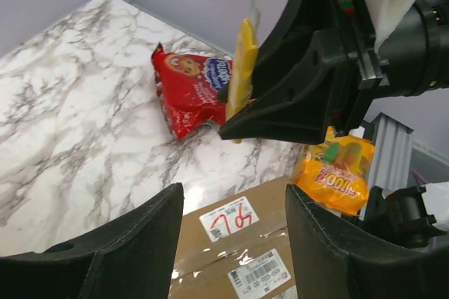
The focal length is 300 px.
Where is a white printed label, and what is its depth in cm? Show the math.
Location: (253, 280)
Edge pixels: (236, 290), (284, 264)
Apparent size = √((284 − 236)² + (290 − 264)²) = 55 px
True size ≈ 7.3 cm
Distance from the camera = focal length × true size ÷ apparent size = 300 × 7.3 ÷ 55 = 39.8 cm
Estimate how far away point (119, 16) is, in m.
0.70
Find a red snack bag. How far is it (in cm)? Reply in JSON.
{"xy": [190, 79], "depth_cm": 56.4}
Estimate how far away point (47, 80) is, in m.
0.57
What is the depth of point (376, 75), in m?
0.14
